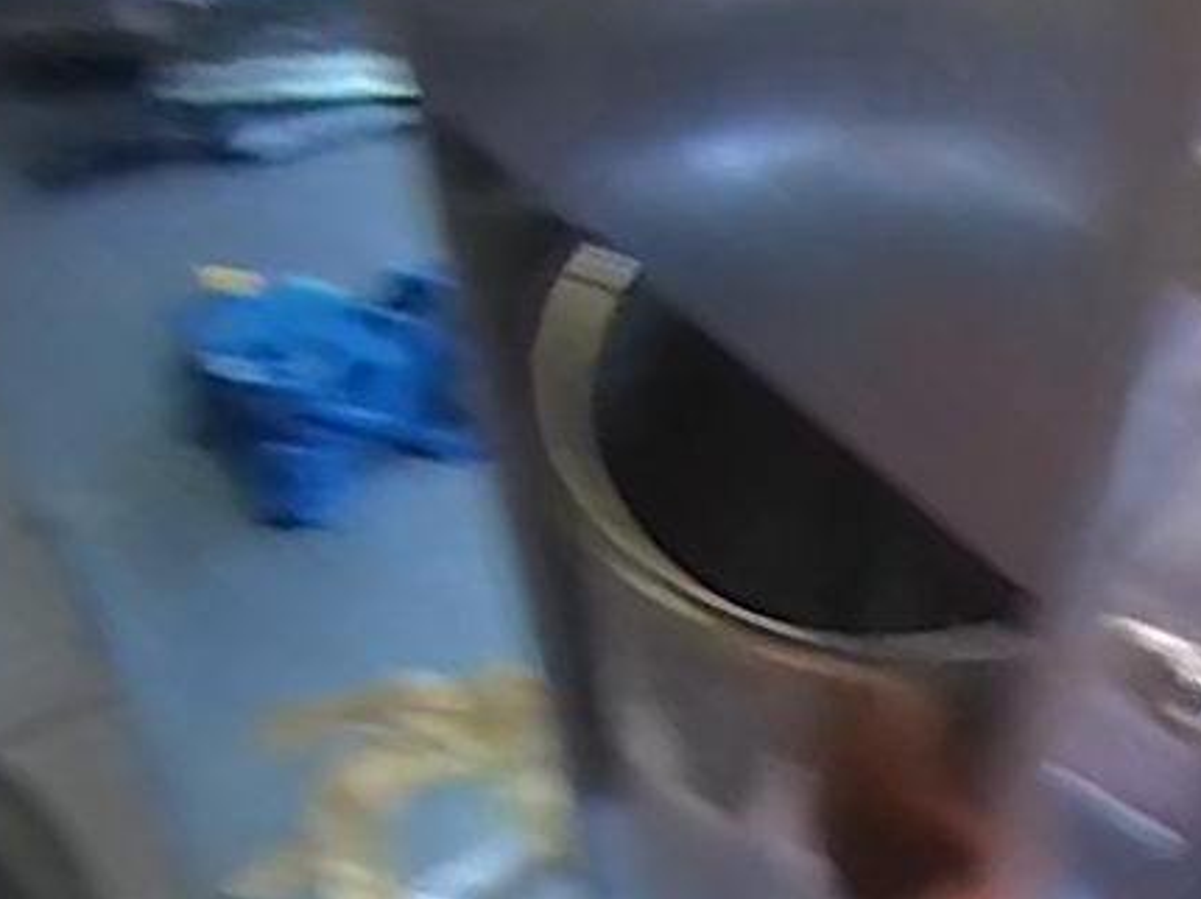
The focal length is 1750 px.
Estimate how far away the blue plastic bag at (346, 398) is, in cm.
94.0
